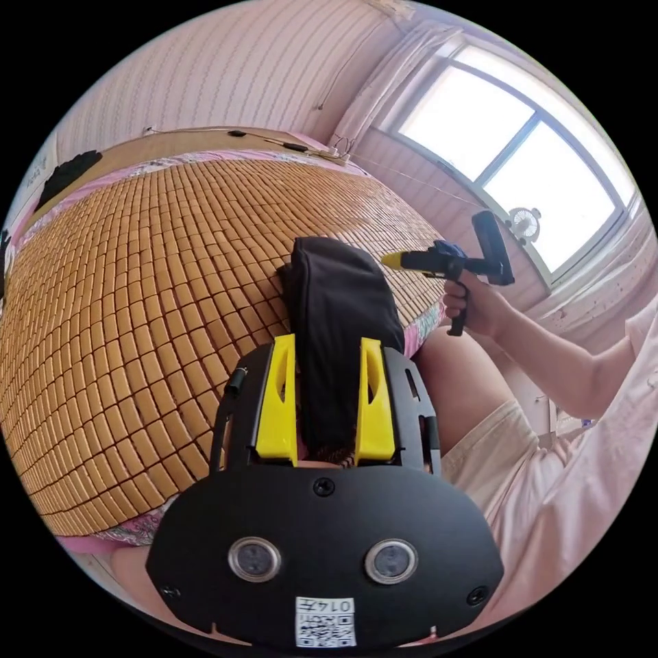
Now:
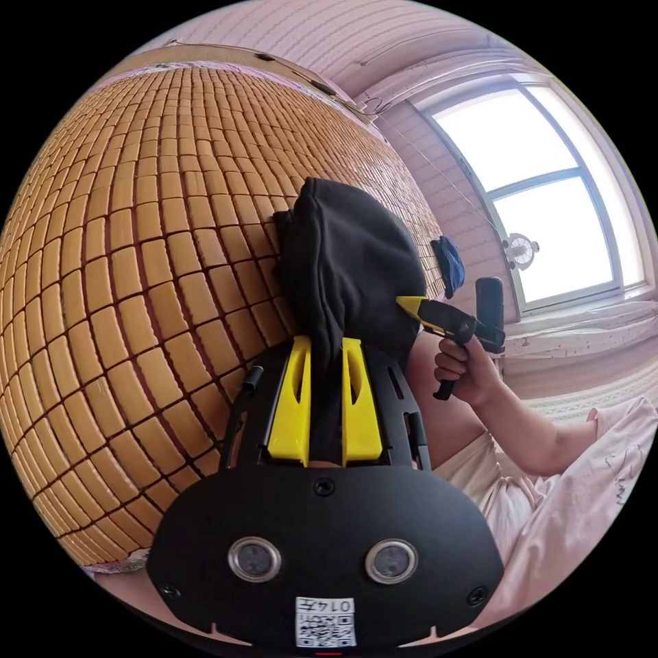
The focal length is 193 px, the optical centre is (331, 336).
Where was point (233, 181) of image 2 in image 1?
[244, 256]
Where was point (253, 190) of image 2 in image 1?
[258, 258]
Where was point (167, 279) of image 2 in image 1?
[217, 318]
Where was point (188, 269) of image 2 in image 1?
[228, 311]
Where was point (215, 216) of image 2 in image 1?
[238, 280]
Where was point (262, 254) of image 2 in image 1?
[271, 296]
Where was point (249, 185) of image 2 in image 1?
[255, 256]
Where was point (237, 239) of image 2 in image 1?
[254, 291]
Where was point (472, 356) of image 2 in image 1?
moved
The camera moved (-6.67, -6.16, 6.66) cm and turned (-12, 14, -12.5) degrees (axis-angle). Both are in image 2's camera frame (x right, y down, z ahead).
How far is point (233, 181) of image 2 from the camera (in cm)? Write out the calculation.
Match in image 1: (244, 256)
Lens distortion: too large to triangulate
Depth by eye ≈ 14.4 cm
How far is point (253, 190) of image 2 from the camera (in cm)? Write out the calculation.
Match in image 1: (258, 258)
Lens distortion: too large to triangulate
Depth by eye ≈ 16.0 cm
